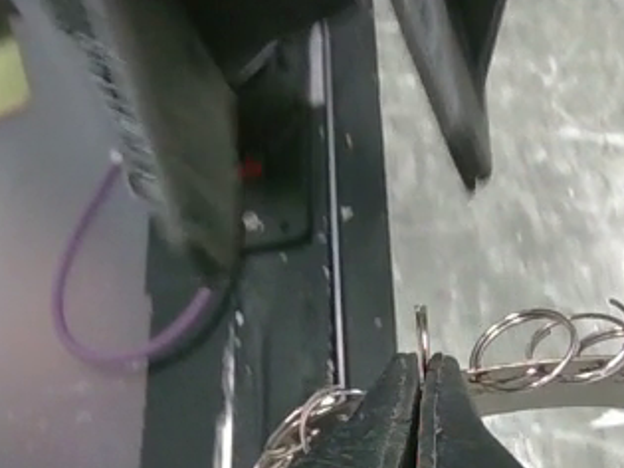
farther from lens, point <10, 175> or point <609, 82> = point <10, 175>
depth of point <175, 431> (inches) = 19
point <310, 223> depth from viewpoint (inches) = 20
